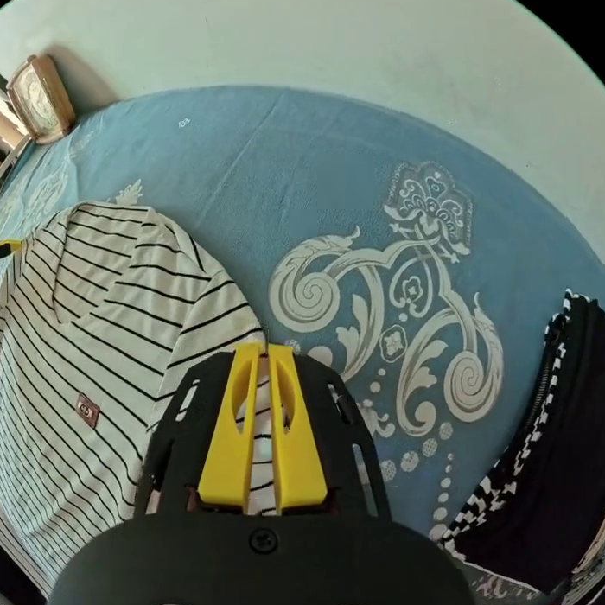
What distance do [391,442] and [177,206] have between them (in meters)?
0.363

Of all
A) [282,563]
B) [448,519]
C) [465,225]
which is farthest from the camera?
[465,225]

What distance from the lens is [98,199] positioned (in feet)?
1.041

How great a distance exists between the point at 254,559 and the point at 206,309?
0.716ft

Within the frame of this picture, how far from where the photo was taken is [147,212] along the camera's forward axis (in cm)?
28.7

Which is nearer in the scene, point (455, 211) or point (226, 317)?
point (226, 317)

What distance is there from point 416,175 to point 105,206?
0.455 meters

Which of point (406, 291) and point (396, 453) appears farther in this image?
point (406, 291)

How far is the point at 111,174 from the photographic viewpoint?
1.098 feet

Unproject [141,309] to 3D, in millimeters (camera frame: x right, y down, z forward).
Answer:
(-180, 1, 236)

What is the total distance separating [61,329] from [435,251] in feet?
1.615

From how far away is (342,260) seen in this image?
0.248 m

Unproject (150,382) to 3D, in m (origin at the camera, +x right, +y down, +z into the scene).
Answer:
(-0.156, 0.077, 0.208)

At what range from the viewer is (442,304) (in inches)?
9.12

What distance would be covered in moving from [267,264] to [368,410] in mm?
171

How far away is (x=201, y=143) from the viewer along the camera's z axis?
1.062 feet

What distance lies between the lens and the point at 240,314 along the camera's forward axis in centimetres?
22.7

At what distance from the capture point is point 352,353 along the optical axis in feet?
0.715

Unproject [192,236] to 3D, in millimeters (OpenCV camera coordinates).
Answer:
(-127, -83, 269)

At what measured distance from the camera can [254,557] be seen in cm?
3.0

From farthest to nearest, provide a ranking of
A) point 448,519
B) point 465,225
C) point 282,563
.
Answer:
1. point 465,225
2. point 448,519
3. point 282,563

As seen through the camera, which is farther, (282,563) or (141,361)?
(141,361)

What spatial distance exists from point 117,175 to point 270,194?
1.005 feet
